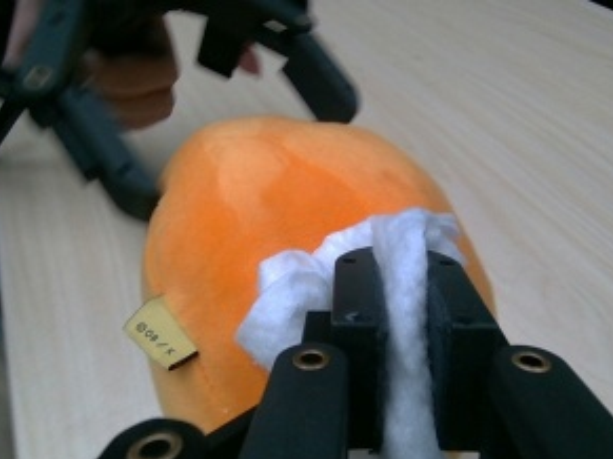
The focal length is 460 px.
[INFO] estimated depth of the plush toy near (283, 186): 12.3 cm
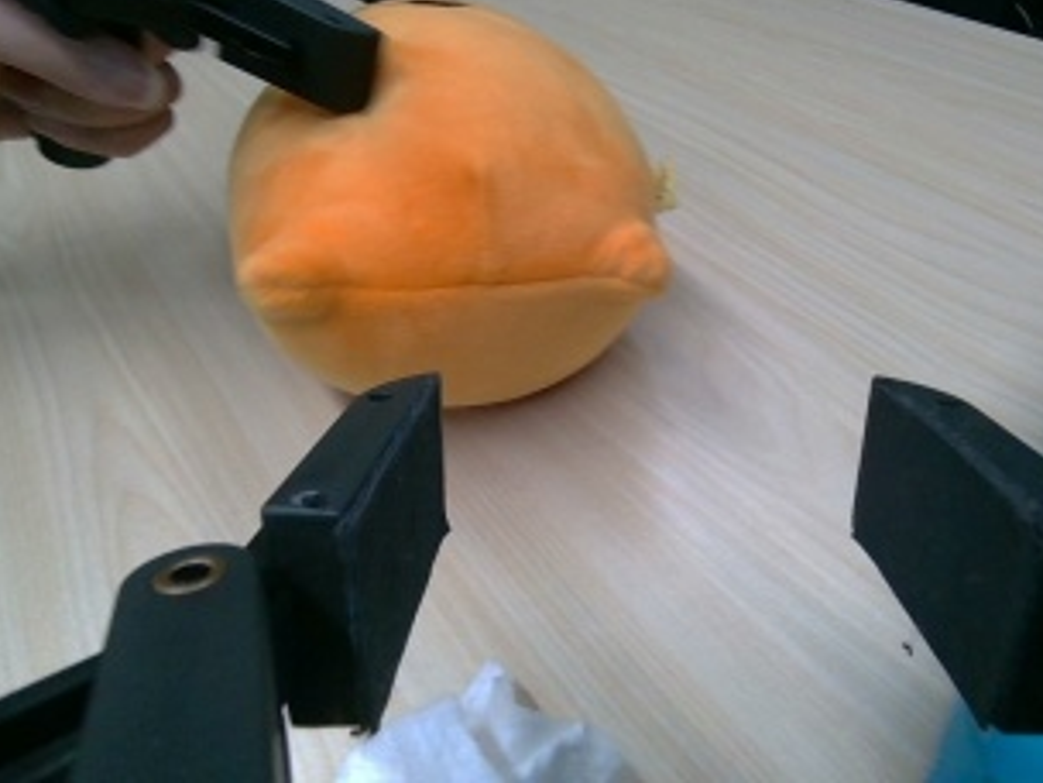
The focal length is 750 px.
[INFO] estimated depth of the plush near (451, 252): 18.6 cm
